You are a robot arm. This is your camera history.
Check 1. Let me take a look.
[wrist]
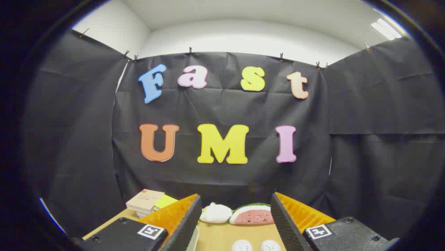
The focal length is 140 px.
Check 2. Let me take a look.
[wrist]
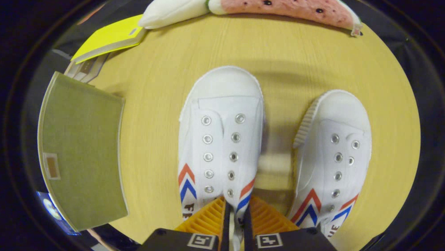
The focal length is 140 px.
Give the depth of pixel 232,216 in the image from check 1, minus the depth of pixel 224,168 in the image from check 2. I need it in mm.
497 mm
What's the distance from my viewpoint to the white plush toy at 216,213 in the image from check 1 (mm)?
617 mm
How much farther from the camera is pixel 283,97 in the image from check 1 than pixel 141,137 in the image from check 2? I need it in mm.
753 mm
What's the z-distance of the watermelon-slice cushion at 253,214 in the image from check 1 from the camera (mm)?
597 mm
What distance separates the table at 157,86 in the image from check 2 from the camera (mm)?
204 mm
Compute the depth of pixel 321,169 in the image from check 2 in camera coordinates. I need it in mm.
95 mm
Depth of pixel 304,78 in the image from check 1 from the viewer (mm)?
960 mm
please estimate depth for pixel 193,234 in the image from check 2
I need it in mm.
61 mm
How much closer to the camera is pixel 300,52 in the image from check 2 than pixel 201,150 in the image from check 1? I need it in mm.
746 mm
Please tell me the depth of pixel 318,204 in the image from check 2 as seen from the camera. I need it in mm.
87 mm
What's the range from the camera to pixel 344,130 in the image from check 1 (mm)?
754 mm
